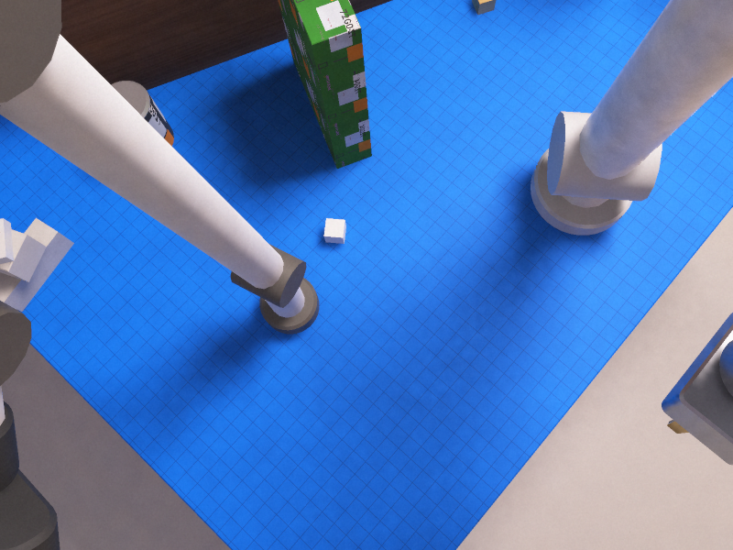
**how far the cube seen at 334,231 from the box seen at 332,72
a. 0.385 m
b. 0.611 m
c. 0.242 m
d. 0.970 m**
c. 0.242 m

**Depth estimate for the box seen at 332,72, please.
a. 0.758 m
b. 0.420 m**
a. 0.758 m

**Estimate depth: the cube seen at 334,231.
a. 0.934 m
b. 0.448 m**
a. 0.934 m

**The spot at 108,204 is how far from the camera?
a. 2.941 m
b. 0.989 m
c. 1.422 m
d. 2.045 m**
b. 0.989 m

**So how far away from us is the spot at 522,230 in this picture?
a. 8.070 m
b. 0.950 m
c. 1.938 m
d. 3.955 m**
b. 0.950 m

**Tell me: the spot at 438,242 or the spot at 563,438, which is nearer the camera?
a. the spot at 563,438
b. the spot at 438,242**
b. the spot at 438,242

